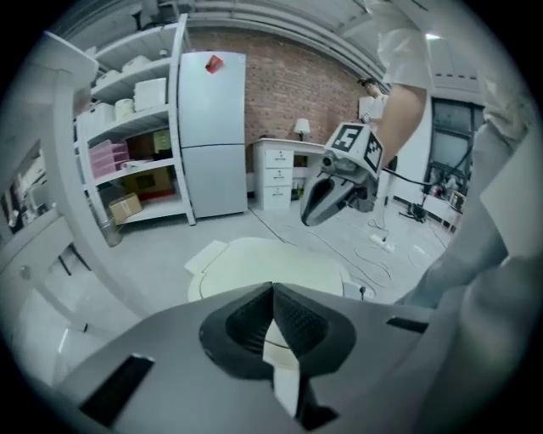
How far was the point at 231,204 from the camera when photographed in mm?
1212

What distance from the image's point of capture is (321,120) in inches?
67.09

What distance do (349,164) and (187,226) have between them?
1291mm

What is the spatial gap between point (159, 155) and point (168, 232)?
670mm

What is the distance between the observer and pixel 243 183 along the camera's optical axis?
1.163 meters

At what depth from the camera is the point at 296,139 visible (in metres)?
1.729

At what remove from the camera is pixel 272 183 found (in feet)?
4.348

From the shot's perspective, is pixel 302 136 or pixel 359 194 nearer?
pixel 359 194

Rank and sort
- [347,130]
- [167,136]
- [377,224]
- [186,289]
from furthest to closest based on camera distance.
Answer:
1. [377,224]
2. [167,136]
3. [186,289]
4. [347,130]

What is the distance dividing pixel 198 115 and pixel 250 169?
0.981 metres

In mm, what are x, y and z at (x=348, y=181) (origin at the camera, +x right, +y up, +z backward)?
(124, 56, -181)

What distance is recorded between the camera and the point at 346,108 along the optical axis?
171.3 centimetres

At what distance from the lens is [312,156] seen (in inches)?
66.74

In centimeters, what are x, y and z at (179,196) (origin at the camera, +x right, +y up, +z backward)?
(-104.2, 24.4, -128.7)

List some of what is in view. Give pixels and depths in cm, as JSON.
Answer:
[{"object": "fridge", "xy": [209, 136], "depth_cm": 87.8}]

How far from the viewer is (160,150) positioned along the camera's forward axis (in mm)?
776

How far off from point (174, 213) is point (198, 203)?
24.2 centimetres

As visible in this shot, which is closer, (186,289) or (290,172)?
(186,289)
